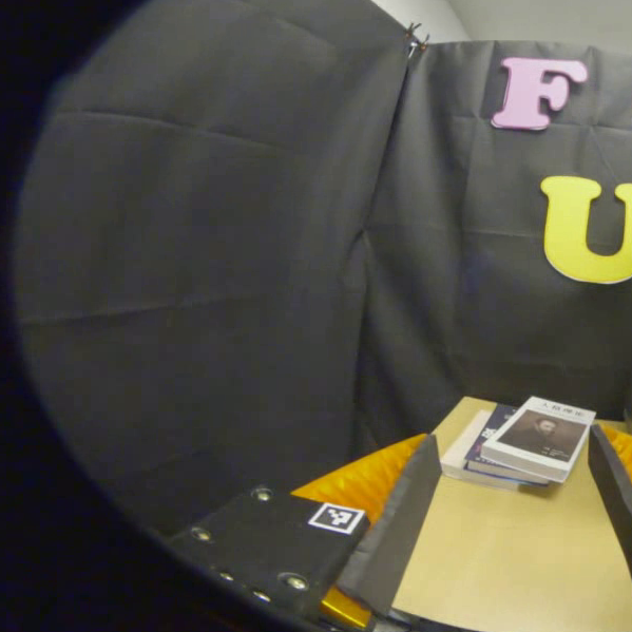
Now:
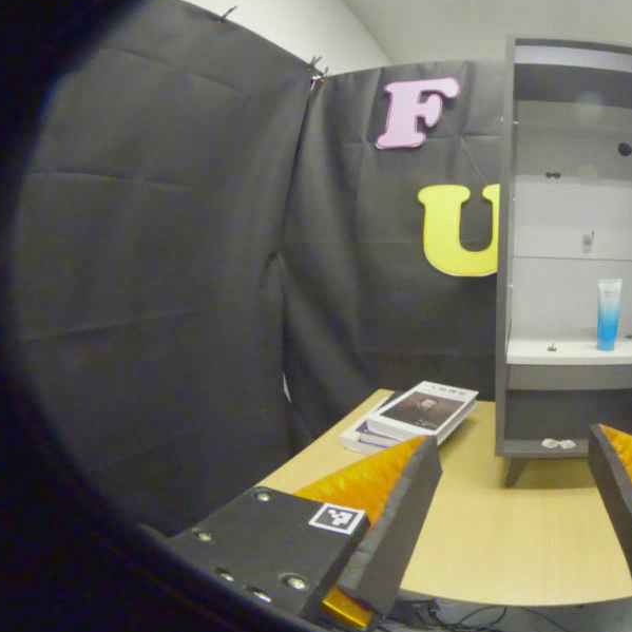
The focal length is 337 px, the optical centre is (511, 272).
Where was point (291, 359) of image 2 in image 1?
[365, 356]
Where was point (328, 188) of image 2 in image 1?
[432, 165]
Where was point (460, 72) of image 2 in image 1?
[585, 57]
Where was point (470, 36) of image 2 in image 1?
[559, 26]
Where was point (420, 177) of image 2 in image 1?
[542, 165]
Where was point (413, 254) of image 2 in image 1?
[530, 251]
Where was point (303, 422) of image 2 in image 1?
[371, 432]
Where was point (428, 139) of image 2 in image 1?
[553, 124]
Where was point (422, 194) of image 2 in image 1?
[546, 184]
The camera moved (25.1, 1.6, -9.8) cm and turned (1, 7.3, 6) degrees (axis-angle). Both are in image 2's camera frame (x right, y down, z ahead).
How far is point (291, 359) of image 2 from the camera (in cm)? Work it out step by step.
Same point in image 1: (365, 356)
Lens distortion: too large to triangulate
Estimated depth ≈ 101.6 cm
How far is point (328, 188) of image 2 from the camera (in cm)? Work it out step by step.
Same point in image 1: (432, 165)
Lens distortion: too large to triangulate
Estimated depth ≈ 105.9 cm
